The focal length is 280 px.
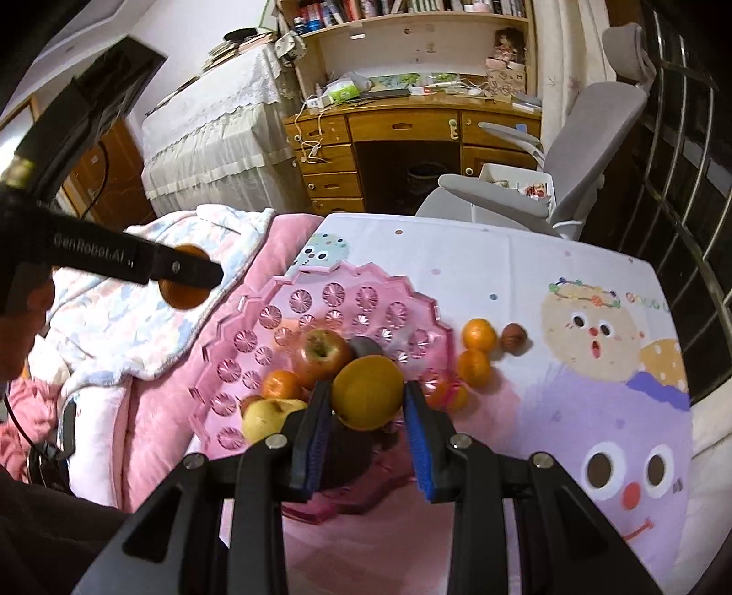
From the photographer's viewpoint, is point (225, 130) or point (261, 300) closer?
point (261, 300)

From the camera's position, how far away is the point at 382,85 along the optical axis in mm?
1247

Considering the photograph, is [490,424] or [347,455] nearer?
[347,455]

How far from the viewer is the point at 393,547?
196mm

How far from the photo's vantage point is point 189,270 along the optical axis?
0.136 metres

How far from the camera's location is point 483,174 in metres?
0.799

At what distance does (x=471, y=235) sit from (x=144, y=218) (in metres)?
3.193

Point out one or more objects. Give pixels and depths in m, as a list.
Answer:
- pink plate (320, 279): 0.341 m
- table cloth (526, 256): 0.383 m
- dark long fruit (366, 346): 0.300 m
- small mandarin (282, 383): 0.282 m
- small brown fruit (515, 339): 0.281 m
- yellow apple (270, 417): 0.224 m

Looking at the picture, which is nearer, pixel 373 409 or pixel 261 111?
pixel 373 409

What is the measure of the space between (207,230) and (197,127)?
1.048 meters

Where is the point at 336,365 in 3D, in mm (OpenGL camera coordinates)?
(-31, -49, -272)

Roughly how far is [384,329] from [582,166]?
0.562m

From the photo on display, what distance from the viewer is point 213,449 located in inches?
8.76

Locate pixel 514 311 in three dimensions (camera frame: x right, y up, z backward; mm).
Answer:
(192, 5, -329)

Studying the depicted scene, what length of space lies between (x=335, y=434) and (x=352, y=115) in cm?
127.9

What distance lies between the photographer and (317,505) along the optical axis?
0.182m

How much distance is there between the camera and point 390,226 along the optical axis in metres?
0.481

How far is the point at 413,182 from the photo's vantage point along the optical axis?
1.492 m
